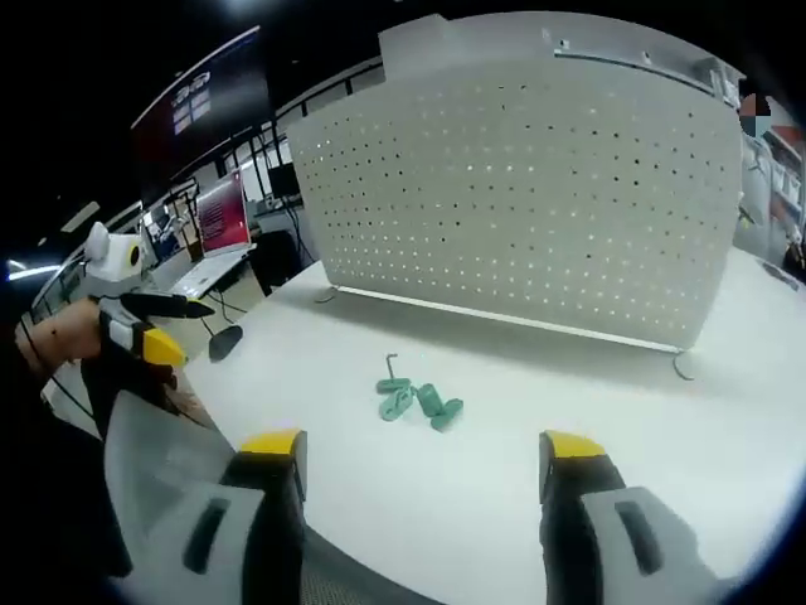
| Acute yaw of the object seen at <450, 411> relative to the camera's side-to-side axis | 37° |
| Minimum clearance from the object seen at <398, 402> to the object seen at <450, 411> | 36 millimetres |
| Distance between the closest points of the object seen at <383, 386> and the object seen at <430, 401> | 19 millimetres |
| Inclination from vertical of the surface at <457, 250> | 0° |
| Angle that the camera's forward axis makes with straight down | 58° |
